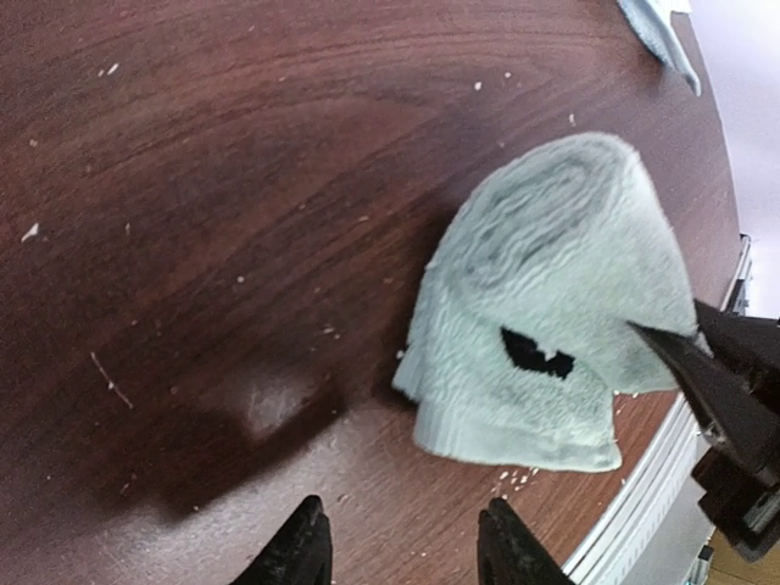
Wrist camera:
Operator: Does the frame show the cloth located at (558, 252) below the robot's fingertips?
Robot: No.
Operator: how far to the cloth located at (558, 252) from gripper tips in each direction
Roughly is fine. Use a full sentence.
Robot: The arm brings its fingertips to the cloth located at (558, 252) by translating the gripper 41 mm to the right, 56 mm up and 38 mm forward.
